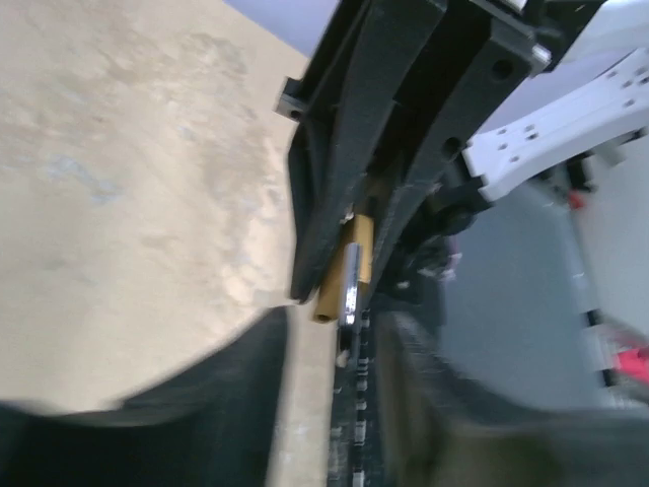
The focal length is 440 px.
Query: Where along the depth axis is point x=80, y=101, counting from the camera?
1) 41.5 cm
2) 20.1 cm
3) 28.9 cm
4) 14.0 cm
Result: 1)
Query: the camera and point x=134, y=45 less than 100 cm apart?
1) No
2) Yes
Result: 2)
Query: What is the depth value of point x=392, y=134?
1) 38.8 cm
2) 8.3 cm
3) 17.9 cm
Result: 3)
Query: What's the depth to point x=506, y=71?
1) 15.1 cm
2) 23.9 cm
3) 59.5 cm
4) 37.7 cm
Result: 1)
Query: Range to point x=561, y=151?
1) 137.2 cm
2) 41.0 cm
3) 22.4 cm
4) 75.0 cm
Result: 2)
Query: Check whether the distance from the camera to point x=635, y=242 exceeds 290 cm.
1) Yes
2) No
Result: 2)
